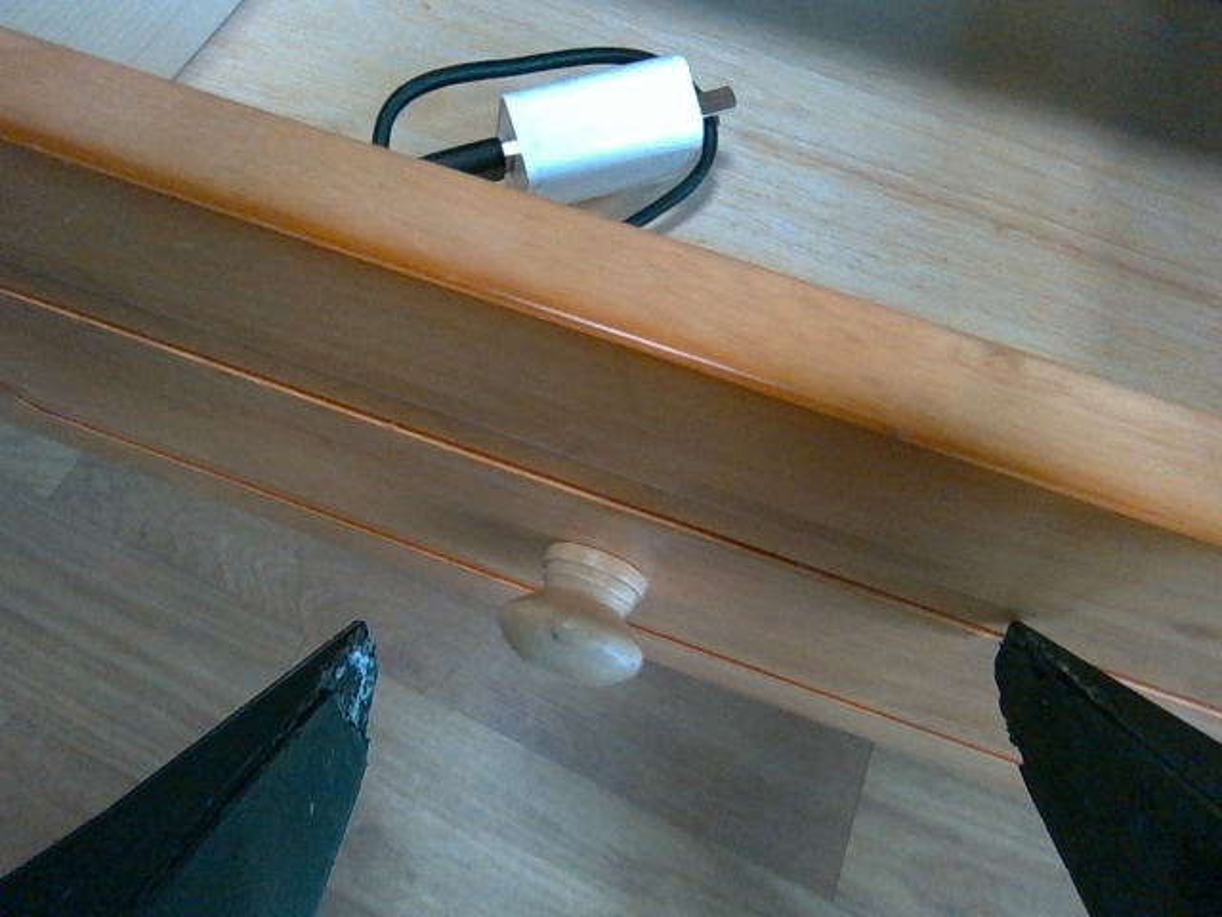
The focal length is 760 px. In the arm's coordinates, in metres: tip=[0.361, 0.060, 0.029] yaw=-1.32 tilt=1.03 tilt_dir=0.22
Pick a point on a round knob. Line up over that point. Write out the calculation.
Round knob: at (573, 616)
Spot straight below the gripper: (664, 655)
Error right in the picture ≈ -0.014 m
Error up in the picture ≈ 0.003 m
Picture right, in the arm's axes = (cos(yaw), sin(yaw)) = (cos(-1.32), sin(-1.32)) = (0.248, -0.969)
Picture up, in the arm's axes = (-sin(yaw), cos(yaw)) = (0.969, 0.248)
Move = error right · picture right + error up · picture up = -0.014 · (0.248, -0.969) + 0.003 · (0.969, 0.248) = (-0.001, 0.014) m
New position = tip + move = (0.361, 0.060) + (-0.001, 0.014) = (0.360, 0.074) m
Length of the move = √((-0.001)² + 0.014²) = 0.014 m
Already lined up (within 0.02 m)? 0.014 < 0.02, so yes
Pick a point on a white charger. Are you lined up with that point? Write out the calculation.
White charger: at (596, 128)
Spot straight below the gripper: (664, 655)
Error right in the picture ≈ -0.012 m
Error up in the picture ≈ 0.123 m
Picture right, in the arm's axes = (cos(yaw), sin(yaw)) = (cos(-1.32), sin(-1.32)) = (0.248, -0.969)
Picture up, in the arm's axes = (-sin(yaw), cos(yaw)) = (0.969, 0.248)
Move = error right · picture right + error up · picture up = -0.012 · (0.248, -0.969) + 0.123 · (0.969, 0.248) = (0.116, 0.042) m
New position = tip + move = (0.361, 0.060) + (0.116, 0.042) = (0.477, 0.102) m
Length of the move = √(0.116² + 0.042²) = 0.123 m
Lined up (within 0.02 m)? 0.123 ≥ 0.02, so no
